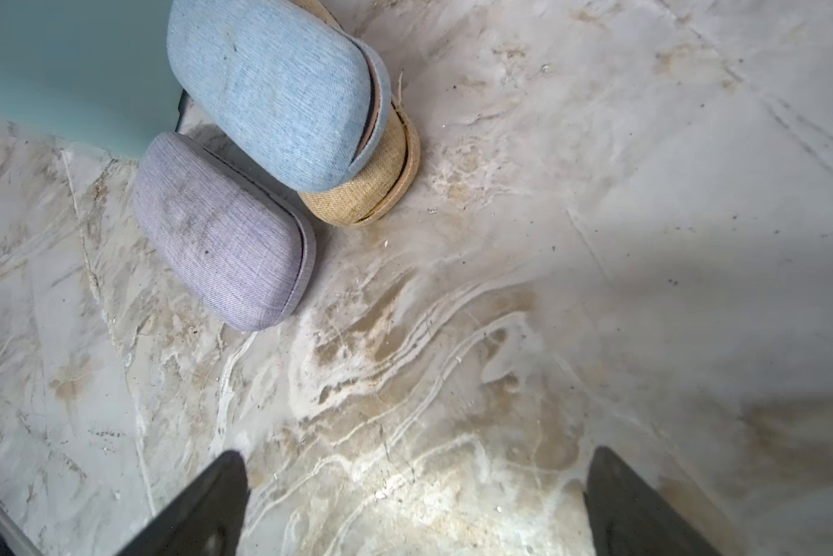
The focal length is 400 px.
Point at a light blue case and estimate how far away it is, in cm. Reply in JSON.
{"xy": [268, 68], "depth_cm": 15.6}
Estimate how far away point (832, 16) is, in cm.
13.1
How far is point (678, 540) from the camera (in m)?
0.067
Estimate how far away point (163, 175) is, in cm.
23.2
